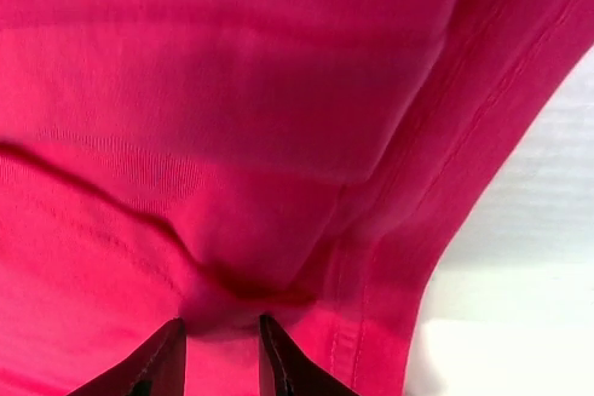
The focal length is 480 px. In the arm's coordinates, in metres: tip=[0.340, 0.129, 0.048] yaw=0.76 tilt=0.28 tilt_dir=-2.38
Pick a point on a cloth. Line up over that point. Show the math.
Cloth: at (94, 158)
Spot straight below the gripper: (228, 306)
Gap right in the picture ≈ -0.035 m
Gap up in the picture ≈ 0.051 m
Picture right, in the arm's axes = (cos(yaw), sin(yaw)) = (cos(0.76), sin(0.76)) = (0.725, 0.689)
Picture up, in the arm's axes = (-sin(yaw), cos(yaw)) = (-0.689, 0.725)
Move = gap right × picture right + gap up × picture up = -0.035 × (0.725, 0.689) + 0.051 × (-0.689, 0.725) = (-0.061, 0.013) m
Goal = tip + move = (0.340, 0.129) + (-0.061, 0.013) = (0.279, 0.142) m
Distance to move = √((-0.061)² + 0.013²) = 0.062 m
Lined up before the move (within 0.02 m)? 0.062 ≥ 0.02, so no
